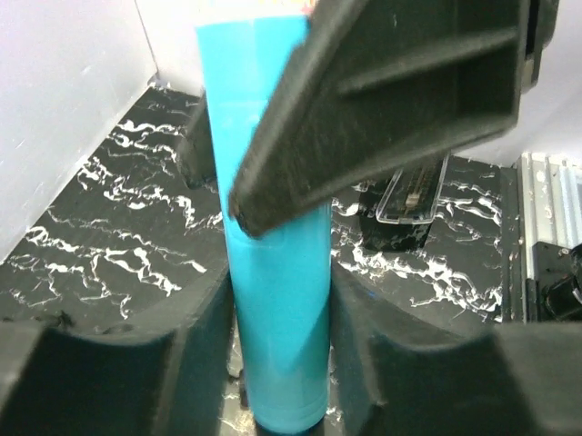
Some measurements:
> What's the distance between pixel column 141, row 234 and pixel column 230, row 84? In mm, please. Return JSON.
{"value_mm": 507}
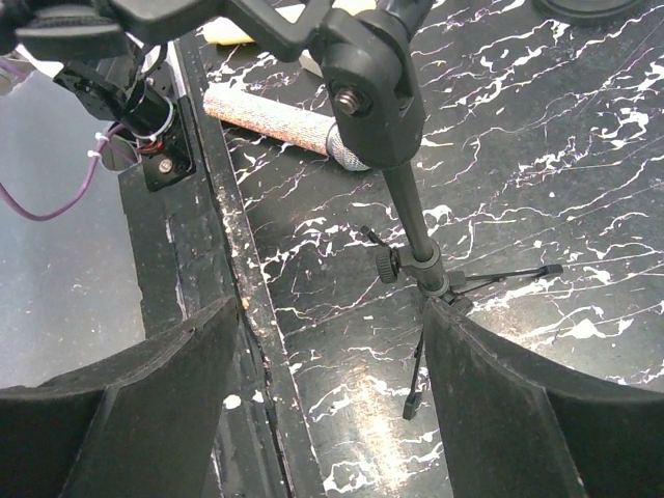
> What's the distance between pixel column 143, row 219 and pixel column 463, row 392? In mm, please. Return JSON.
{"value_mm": 496}
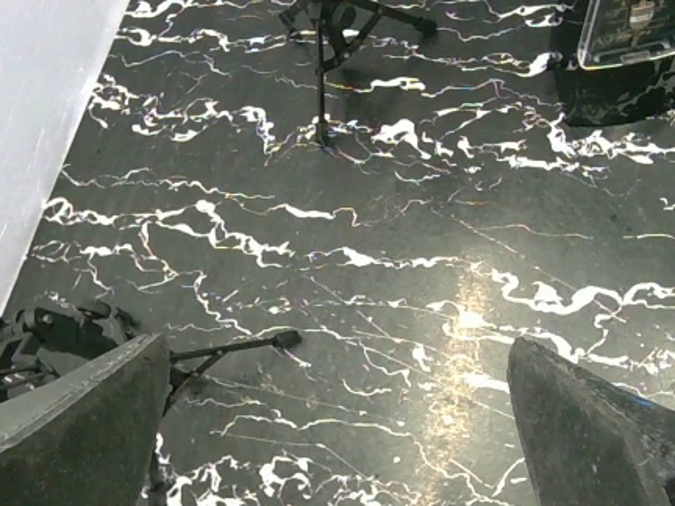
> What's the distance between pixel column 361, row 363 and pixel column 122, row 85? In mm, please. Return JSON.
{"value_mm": 417}
